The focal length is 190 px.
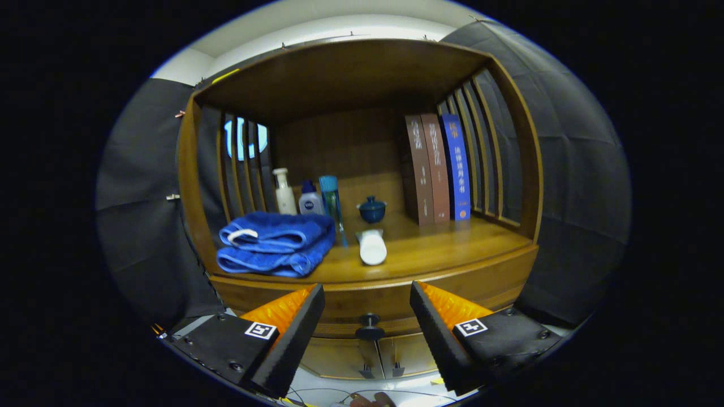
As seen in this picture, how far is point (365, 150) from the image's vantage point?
519 mm

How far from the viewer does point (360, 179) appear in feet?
1.771

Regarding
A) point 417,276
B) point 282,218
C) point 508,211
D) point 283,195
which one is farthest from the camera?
point 508,211

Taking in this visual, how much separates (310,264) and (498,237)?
30.1 centimetres

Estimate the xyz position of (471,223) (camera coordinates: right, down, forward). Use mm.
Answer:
(220, 30, 344)

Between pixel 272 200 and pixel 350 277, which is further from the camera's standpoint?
pixel 272 200

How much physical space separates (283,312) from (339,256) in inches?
7.73

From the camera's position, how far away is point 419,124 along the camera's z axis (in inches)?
13.41

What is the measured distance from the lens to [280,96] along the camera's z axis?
0.997ft

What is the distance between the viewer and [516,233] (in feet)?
0.796

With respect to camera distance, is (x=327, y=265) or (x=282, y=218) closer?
(x=327, y=265)

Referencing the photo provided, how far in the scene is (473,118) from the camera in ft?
1.006

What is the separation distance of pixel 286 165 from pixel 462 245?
539 mm

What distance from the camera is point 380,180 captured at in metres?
0.538

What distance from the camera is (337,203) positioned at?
1.375 ft

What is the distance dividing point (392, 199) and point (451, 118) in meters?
0.314

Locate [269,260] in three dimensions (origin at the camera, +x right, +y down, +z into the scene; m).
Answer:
(-0.135, 0.079, 0.224)
